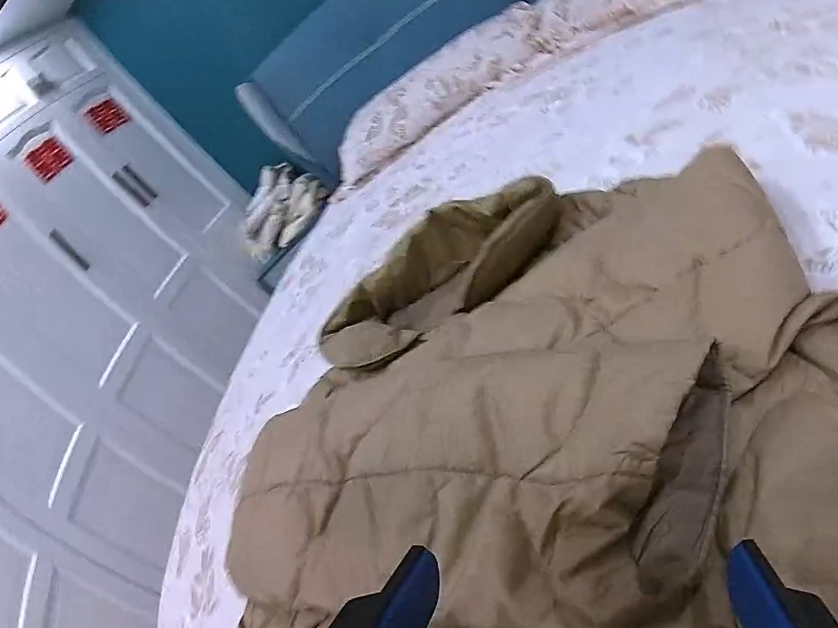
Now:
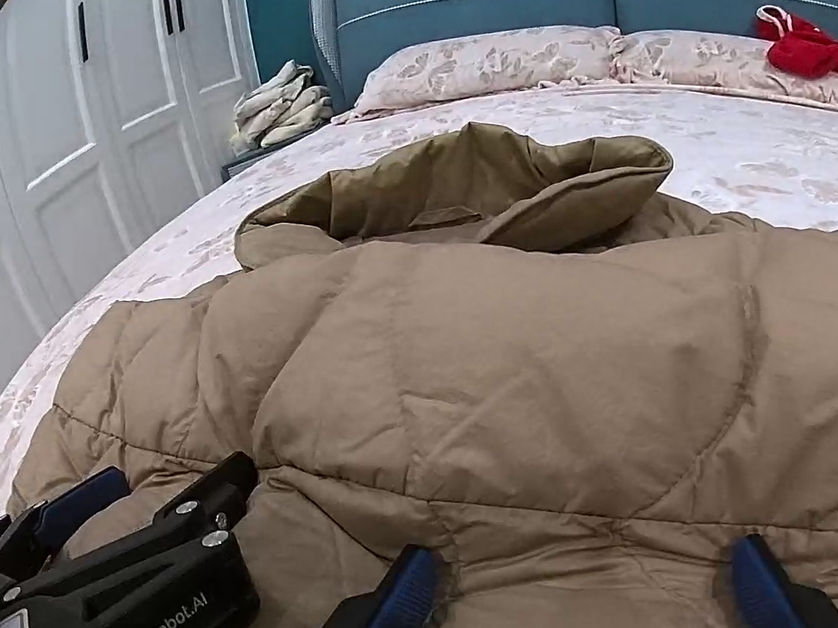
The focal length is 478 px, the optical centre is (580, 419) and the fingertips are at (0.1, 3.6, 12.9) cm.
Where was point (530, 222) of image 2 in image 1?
[484, 273]
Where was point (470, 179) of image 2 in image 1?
[449, 242]
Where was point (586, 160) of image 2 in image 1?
[504, 206]
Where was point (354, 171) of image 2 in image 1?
[374, 272]
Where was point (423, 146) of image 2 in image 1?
[409, 236]
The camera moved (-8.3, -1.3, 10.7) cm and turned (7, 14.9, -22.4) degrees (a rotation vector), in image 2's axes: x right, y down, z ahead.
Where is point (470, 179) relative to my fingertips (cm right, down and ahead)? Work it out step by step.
Match in image 1: (449, 242)
Lens distortion: too large to triangulate
Depth by eye: about 25.4 cm
Right of the camera: about -6.6 cm
Down from the camera: about -14.3 cm
Offset = (right, down, depth) - fingertips = (-6.6, -14.3, 25.4) - (0.1, 3.6, 12.9) = (-6.7, -17.9, 12.5) cm
Between the fingers? no
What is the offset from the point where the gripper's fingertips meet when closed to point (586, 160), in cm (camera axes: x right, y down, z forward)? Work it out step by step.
Match in image 1: (504, 206)
Lens distortion: large, but it has little effect on this depth
With the camera's turn undone = (504, 206) rotated by (-7, -14.9, 22.4) degrees = (458, 226)
Parallax in x = 458 - 586 = -128 px
Pixels from centre = 458 - 580 = -122 px
Depth = (focal length * move right - pixels from centre * move ahead) / parallax = (478 * (-8.3) - (-122) * 10.7) / (-128) = (-3967.4 - (-1305.4)) / (-128) = -2662 / (-128) = 20.8 cm
Right of the camera: about 0.3 cm
Down from the camera: about -12.6 cm
Offset = (right, down, depth) - fingertips = (0.3, -12.6, 20.8) - (0.1, 3.6, 12.9) = (0.2, -16.2, 7.9) cm
Between the fingers? no
